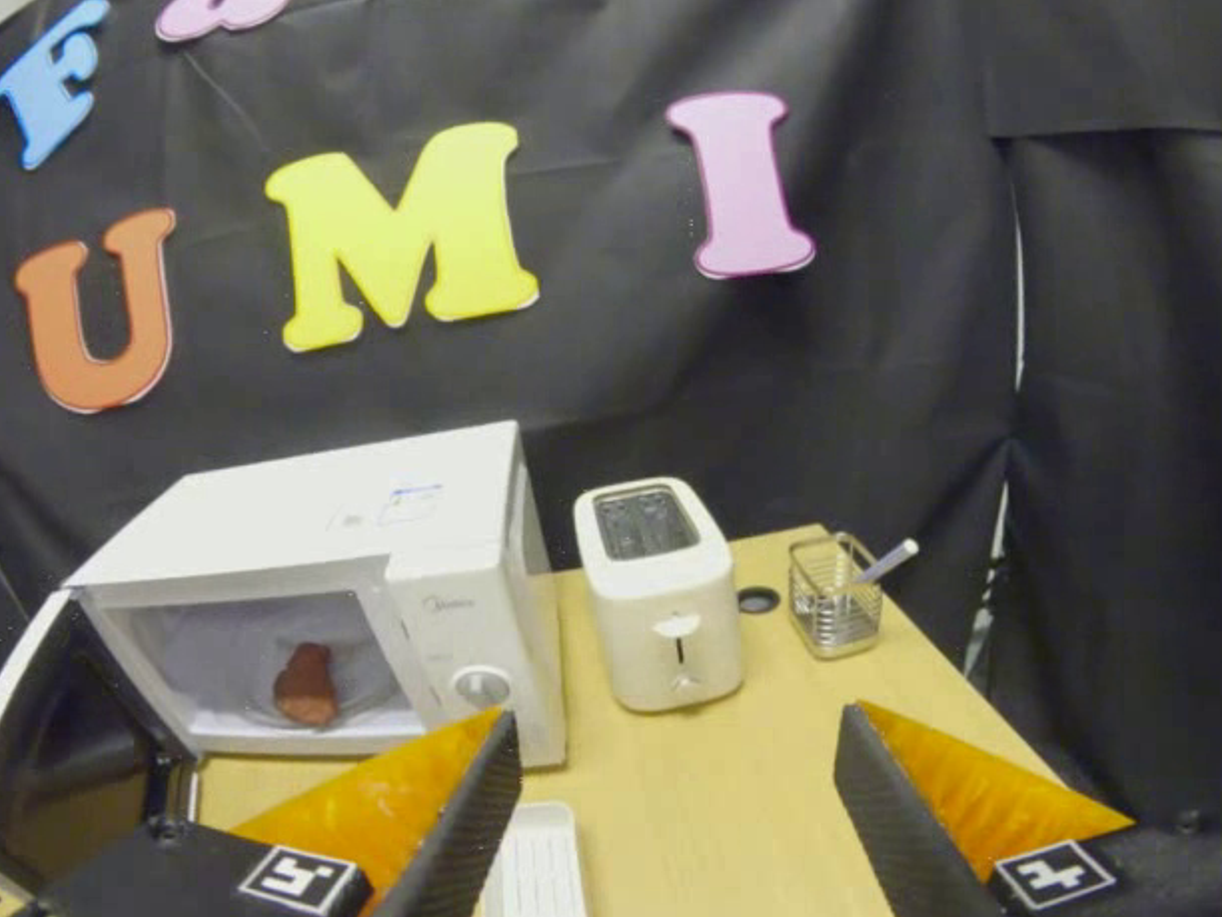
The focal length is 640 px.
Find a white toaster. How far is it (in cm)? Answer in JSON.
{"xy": [665, 592], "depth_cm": 49.9}
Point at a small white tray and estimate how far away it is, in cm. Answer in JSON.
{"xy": [536, 880], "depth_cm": 36.2}
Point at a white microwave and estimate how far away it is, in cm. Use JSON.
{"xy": [406, 536], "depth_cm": 42.0}
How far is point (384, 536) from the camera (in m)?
0.423
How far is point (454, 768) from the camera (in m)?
0.112
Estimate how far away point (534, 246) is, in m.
0.796
